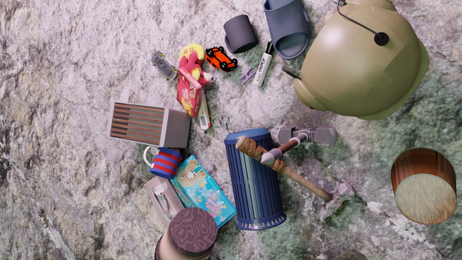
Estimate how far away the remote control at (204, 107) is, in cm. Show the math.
Edges: (201, 89), (208, 128)
Actual span across the view ≈ 11.9 cm
Span in pixels = √((208 - 201)² + (128 - 89)²) = 40 px
Focal length ≈ 330 px
Distance from the camera = focal length · actual span / span in pixels = 330 · 11.9 / 40 = 98.2 cm
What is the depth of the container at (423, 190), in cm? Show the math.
Edges: (423, 148), (423, 224)
Actual span across the view ≈ 15.9 cm
Span in pixels = 224 - 148 = 76 px
Distance from the camera = focal length · actual span / span in pixels = 330 · 15.9 / 76 = 69.0 cm
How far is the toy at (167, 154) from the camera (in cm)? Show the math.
Edges: (155, 154), (181, 158)
Actual span across the view ≈ 8.5 cm
Span in pixels = √((181 - 155)² + (158 - 154)²) = 26 px
Distance from the camera = focal length · actual span / span in pixels = 330 · 8.5 / 26 = 107.9 cm
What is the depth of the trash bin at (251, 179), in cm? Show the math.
Edges: (243, 130), (263, 229)
Actual span across the view ≈ 27.2 cm
Span in pixels = √((263 - 243)² + (229 - 130)²) = 101 px
Distance from the camera = focal length · actual span / span in pixels = 330 · 27.2 / 101 = 88.9 cm
